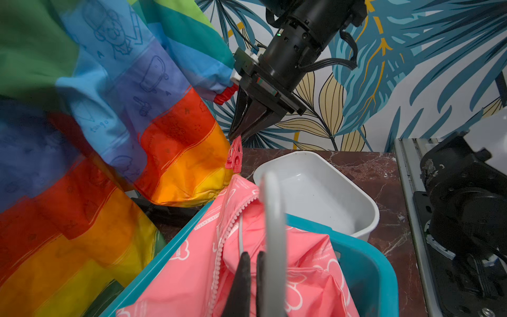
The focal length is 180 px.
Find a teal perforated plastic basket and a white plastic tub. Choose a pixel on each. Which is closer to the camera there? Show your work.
Teal perforated plastic basket: pixel (368, 272), depth ≈ 18.2 cm
White plastic tub: pixel (323, 197), depth ≈ 39.4 cm
Depths: 18.2 < 39.4
Closer: teal perforated plastic basket
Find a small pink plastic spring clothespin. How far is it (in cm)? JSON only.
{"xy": [235, 159], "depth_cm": 26.1}
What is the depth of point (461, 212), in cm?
19.4
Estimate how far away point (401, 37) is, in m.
0.401
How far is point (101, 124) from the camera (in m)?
0.152
